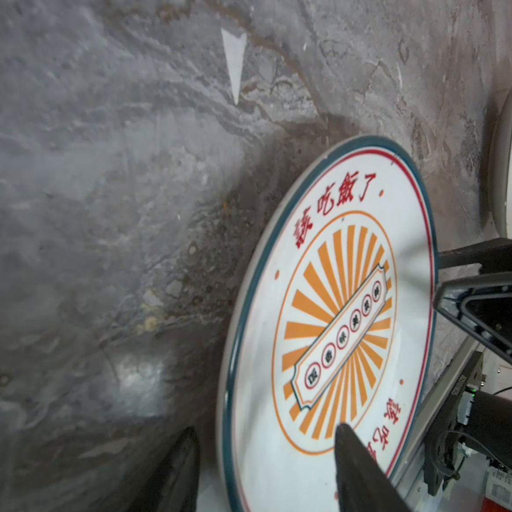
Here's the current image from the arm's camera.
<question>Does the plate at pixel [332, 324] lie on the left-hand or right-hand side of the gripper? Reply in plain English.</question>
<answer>My answer: right.</answer>
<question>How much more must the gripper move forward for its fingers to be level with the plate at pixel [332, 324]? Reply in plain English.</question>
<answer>2.0 inches from the fingertips.</answer>
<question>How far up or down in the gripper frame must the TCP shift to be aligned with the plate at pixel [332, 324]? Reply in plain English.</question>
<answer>Should be 0.2 inches up.</answer>
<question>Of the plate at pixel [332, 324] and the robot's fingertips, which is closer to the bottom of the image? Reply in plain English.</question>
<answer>The robot's fingertips are nearer the bottom of the image than the plate at pixel [332, 324].</answer>
